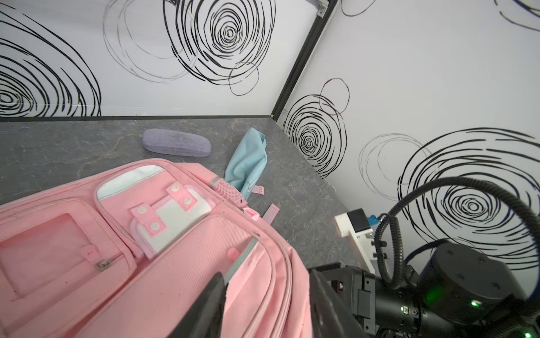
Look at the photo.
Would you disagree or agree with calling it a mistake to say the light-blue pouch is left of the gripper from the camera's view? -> Disagree
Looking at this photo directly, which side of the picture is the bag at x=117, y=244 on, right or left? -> Left
